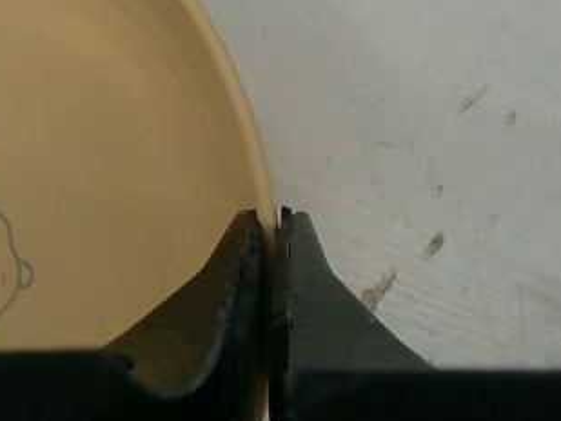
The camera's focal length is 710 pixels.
The range from the camera to the spot at x=78, y=227 is 7 inches.
The Euclidean distance from the spot at x=407, y=88 to the spot at x=215, y=316 measures 7 inches.
From where the picture was taken, the spot at x=69, y=338 is about 7 inches away.
From the viewpoint, the spot at x=378, y=222 is farther than the spot at x=215, y=316 by approximately 6 inches.
distance from the spot at x=267, y=2 to the spot at x=69, y=338 is roughly 6 inches
The distance between the camera and the spot at x=311, y=162 comes out to 10 inches.
The z-distance from the camera to the spot at x=267, y=2 is 10 inches.
From the lens, the spot at x=407, y=88 is about 10 inches away.
